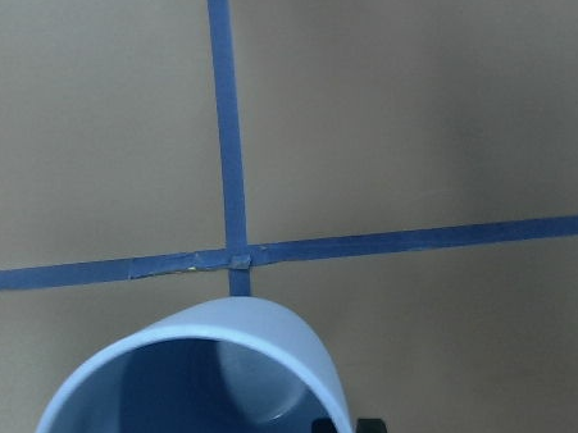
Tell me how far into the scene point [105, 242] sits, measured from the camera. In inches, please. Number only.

10.9

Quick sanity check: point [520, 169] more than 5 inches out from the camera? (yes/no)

yes

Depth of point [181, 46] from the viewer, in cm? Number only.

29.2

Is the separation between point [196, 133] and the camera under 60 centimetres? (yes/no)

yes

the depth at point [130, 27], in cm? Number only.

29.2

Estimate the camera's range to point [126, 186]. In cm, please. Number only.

28.1

